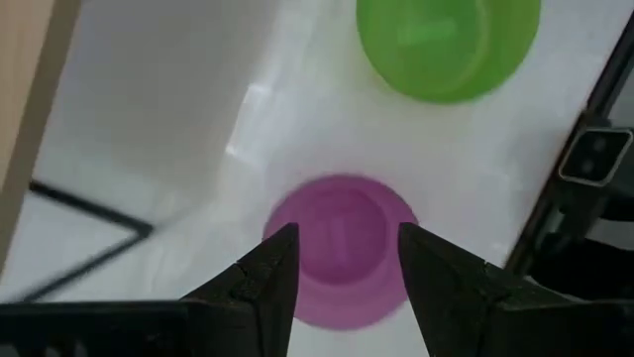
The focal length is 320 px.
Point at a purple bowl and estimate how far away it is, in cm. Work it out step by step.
Pixel: (341, 247)
Edges: (319, 177), (378, 321)
Span in pixels = sqrt((378 - 319)^2 + (321 - 177)^2) = 156 px
Physical span ≈ 12.6 cm
Distance = focal length * physical span / span in pixels = 320 * 12.6 / 156 = 25.8 cm
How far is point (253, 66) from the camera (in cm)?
26.3
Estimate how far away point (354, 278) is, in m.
0.271
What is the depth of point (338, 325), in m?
0.253
